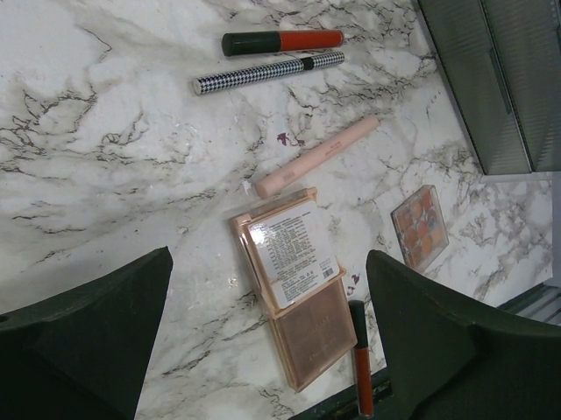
With respect to the gripper tips, the lateral displacement of the small palette at pixel (417, 219) is 5.5 inches right.
The lateral correction needed for the houndstooth pencil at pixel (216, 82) is to the left.
The left-right offset of the red tube at pixel (293, 39) with respect to the end effector is 0.5 inches right.
To be level with the houndstooth pencil, the gripper must still advance 4.4 inches.
